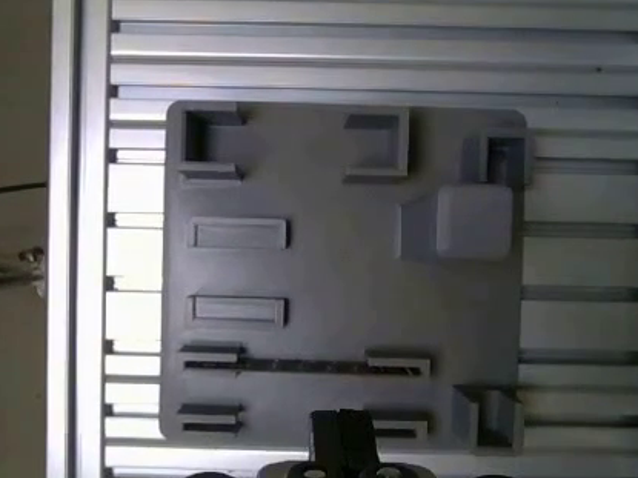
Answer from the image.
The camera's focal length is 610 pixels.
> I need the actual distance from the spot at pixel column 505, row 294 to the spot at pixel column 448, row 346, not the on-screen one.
1.8 in
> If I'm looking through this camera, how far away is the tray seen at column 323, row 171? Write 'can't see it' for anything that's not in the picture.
14.4 in
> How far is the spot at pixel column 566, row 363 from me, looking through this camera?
14.8 in
